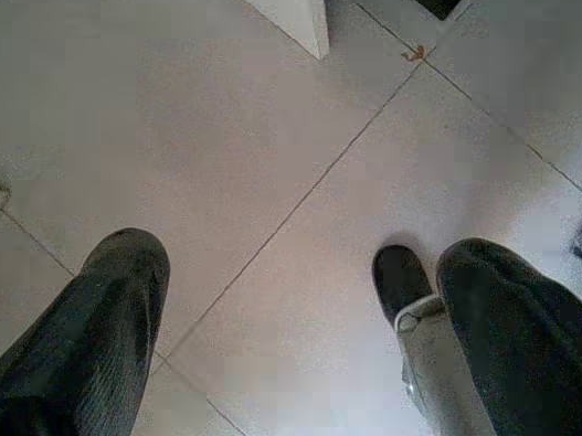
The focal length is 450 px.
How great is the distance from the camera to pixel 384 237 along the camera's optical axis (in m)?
0.60

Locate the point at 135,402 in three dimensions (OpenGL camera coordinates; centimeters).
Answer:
(-2.9, -3.4, -8.1)

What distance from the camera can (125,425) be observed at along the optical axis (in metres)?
0.07

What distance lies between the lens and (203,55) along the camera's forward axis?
0.61 m

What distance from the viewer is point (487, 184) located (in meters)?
0.58

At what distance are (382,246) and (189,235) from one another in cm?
26.6

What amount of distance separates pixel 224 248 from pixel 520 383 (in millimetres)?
565

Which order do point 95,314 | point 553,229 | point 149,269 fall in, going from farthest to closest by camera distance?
point 553,229 → point 149,269 → point 95,314

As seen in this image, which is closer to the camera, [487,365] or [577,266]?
[487,365]

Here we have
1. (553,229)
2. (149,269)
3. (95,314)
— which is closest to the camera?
(95,314)

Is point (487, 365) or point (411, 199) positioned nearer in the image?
point (487, 365)

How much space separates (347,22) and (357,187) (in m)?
0.21

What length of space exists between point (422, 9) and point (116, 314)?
60.9 cm

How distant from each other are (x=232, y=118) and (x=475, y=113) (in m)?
0.32

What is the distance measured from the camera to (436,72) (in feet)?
1.90

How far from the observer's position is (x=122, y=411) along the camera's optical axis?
73 millimetres

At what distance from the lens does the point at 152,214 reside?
2.074 feet

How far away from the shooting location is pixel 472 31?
57.0cm

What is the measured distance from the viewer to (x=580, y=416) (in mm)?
60

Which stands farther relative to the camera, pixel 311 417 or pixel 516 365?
pixel 311 417

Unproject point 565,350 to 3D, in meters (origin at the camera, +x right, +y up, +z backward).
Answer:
(0.039, -0.019, -0.064)

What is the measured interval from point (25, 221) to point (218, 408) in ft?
1.30

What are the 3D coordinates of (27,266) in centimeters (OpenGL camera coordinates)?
(-39.7, -7.3, -66.0)
